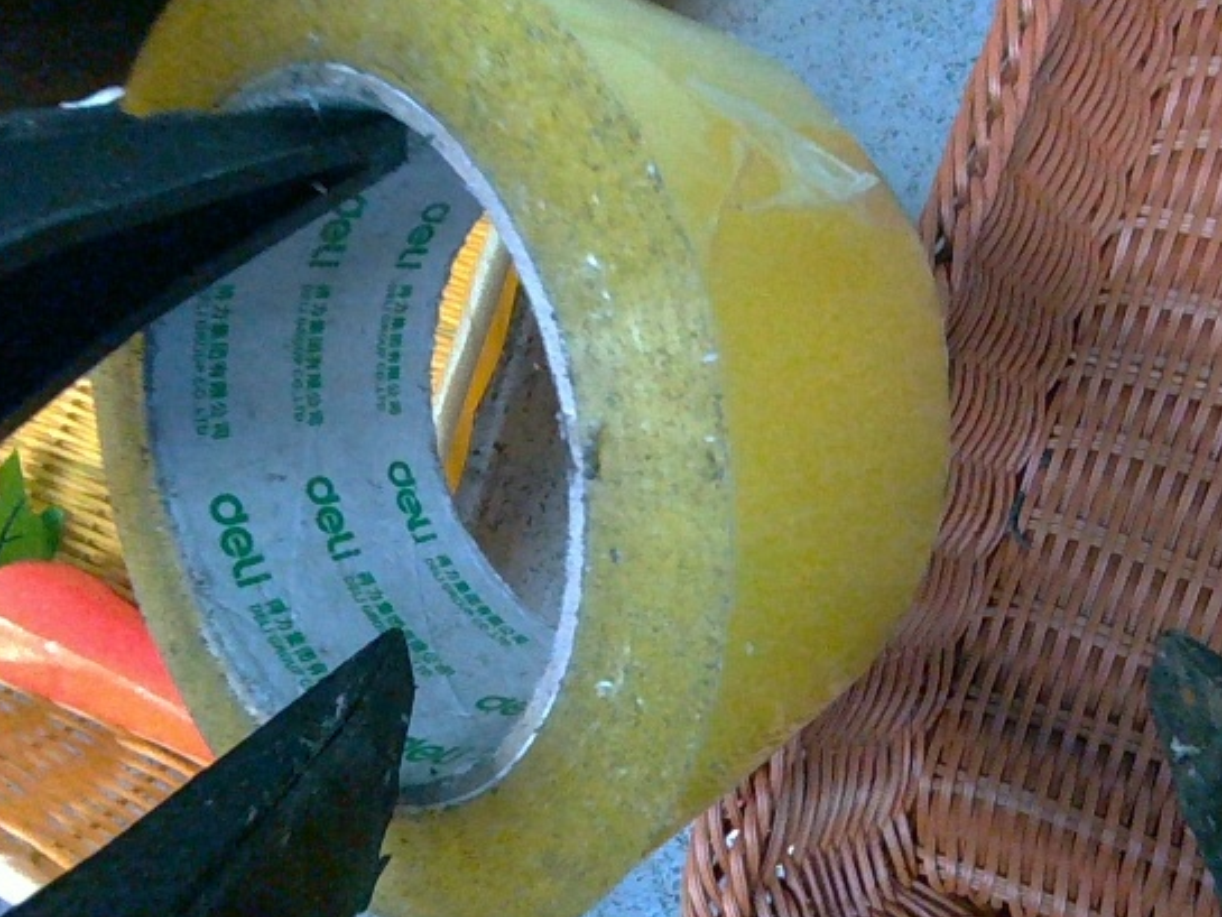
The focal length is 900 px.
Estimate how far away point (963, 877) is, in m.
0.211
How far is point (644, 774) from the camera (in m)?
0.080
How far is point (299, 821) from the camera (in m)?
0.074
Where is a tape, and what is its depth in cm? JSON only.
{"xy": [709, 554], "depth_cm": 7.4}
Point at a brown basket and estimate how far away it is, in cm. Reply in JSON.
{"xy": [1171, 272], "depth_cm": 22.4}
